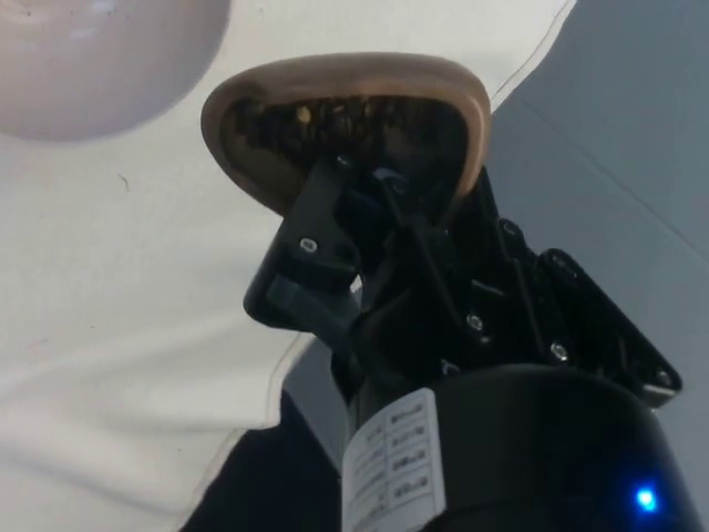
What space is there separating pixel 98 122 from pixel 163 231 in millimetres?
146

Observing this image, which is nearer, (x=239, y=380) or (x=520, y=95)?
(x=239, y=380)

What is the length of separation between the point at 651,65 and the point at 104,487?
0.947 m

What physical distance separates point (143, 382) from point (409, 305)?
0.453m

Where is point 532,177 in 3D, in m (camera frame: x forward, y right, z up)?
(1.152, 0.299, 0.171)

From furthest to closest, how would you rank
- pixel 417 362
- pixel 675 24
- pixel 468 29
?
pixel 675 24
pixel 468 29
pixel 417 362

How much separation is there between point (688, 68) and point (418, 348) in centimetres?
104.4

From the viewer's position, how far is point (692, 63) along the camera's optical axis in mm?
1003

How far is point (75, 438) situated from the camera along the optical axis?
0.553 m

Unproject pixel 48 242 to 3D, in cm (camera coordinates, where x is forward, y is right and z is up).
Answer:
(38.9, -17.7, 2.1)

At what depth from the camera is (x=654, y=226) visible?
1039 millimetres

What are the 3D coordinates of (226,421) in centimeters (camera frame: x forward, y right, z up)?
(64.9, -12.5, -13.8)

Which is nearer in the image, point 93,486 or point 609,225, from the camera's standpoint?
point 93,486

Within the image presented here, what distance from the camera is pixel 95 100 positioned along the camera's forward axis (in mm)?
298

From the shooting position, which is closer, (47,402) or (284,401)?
(47,402)

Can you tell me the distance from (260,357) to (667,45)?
0.802 meters

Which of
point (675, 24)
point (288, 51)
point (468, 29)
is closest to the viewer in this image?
point (288, 51)

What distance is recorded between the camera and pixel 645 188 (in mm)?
1046

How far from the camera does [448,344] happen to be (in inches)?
5.33

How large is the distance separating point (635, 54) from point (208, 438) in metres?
0.848

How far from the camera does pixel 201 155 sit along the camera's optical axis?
1.339 ft

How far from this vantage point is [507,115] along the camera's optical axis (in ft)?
3.838

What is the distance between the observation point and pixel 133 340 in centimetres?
50.3
